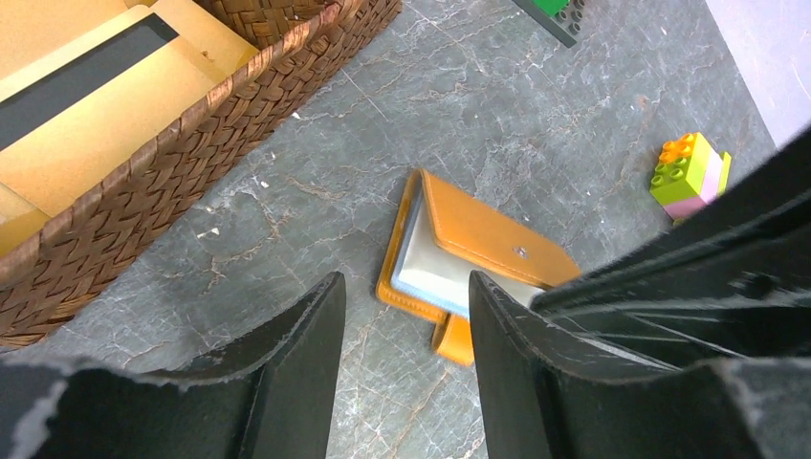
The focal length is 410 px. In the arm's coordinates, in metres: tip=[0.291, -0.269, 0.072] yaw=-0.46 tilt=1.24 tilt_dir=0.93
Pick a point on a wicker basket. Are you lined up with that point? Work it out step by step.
Wicker basket: pixel (143, 210)
Spot straight below the gripper: (349, 304)
Gap right in the image ≈ -0.086 m
Gap up in the image ≈ 0.019 m
Image right, in the arm's axes = (cos(yaw), sin(yaw)) = (cos(-0.46), sin(-0.46)) = (0.896, -0.444)
Image up, in the arm's axes = (-sin(yaw), cos(yaw)) = (0.444, 0.896)
Move = gap right × image right + gap up × image up = -0.086 × (0.896, -0.444) + 0.019 × (0.444, 0.896) = (-0.069, 0.055) m
New position = tip + move = (0.291, -0.269) + (-0.069, 0.055) = (0.222, -0.214) m
Length of the move = √((-0.069)² + 0.055²) = 0.088 m
Lined up (within 0.02 m)? 0.088 ≥ 0.02, so no
